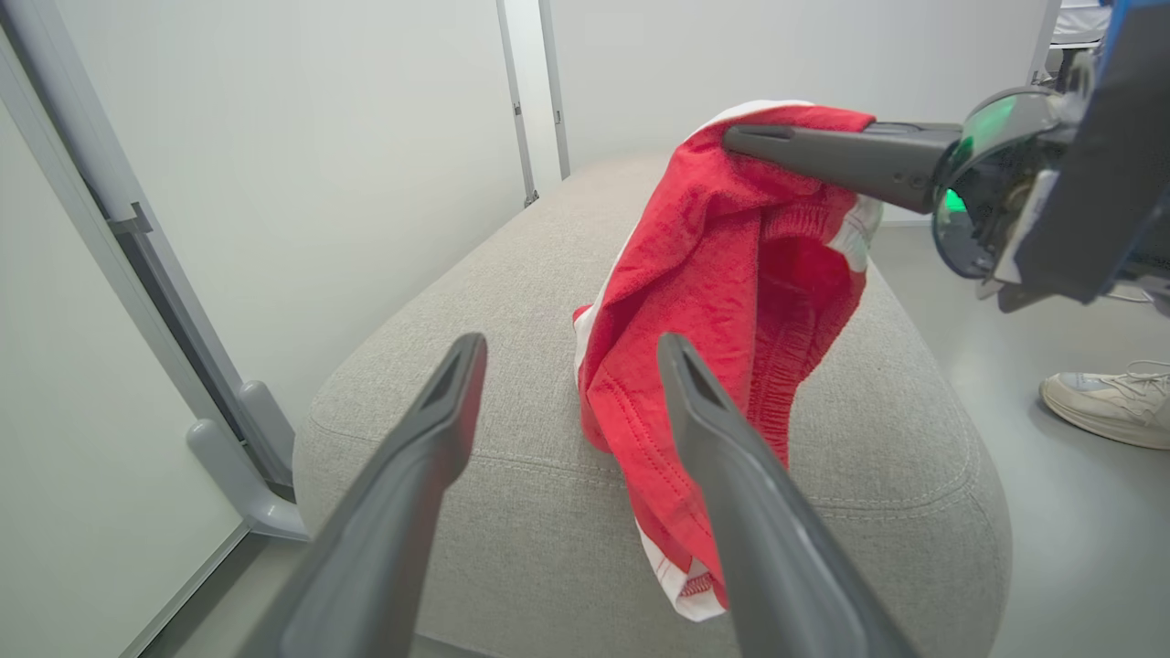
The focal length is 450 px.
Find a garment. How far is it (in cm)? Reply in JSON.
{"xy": [731, 274], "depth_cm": 18.5}
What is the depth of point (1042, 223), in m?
0.11
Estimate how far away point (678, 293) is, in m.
0.19
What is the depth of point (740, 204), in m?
0.18
